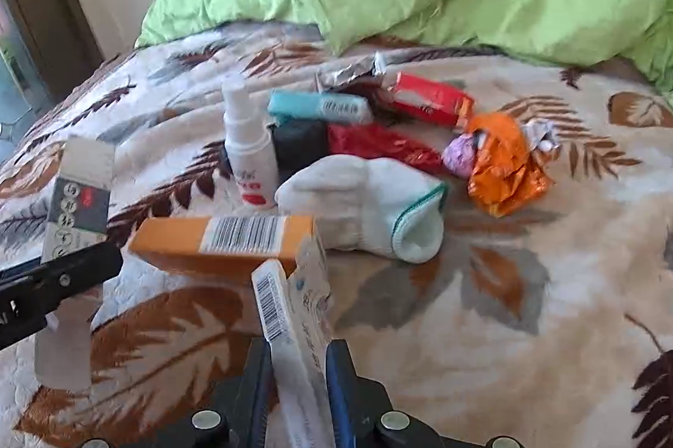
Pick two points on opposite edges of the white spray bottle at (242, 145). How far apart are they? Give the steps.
Physical size ≈ 3.0 cm
Endpoints: (225, 149), (272, 139)
Size in pixels = sqrt((272 - 225)^2 + (149 - 139)^2) = 48 px
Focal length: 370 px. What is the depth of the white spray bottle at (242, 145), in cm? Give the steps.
Distance from the camera = focal length * physical size / size in pixels = 370 * 3.0 / 48 = 23.1 cm
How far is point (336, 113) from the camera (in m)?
0.244
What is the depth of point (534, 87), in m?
0.319
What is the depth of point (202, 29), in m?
0.555
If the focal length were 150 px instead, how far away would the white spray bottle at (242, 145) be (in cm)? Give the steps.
Distance from the camera = focal length * physical size / size in pixels = 150 * 3.0 / 48 = 9.4 cm
